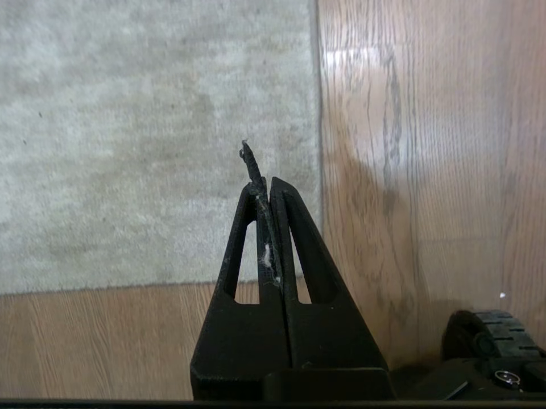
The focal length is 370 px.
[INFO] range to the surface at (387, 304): 61 centimetres
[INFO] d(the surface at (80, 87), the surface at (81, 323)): 38 centimetres
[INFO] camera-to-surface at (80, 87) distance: 53 centimetres
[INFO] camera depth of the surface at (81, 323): 58 centimetres
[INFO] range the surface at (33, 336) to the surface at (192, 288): 29 centimetres
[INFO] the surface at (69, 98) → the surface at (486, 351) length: 68 centimetres
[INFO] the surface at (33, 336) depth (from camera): 58 centimetres
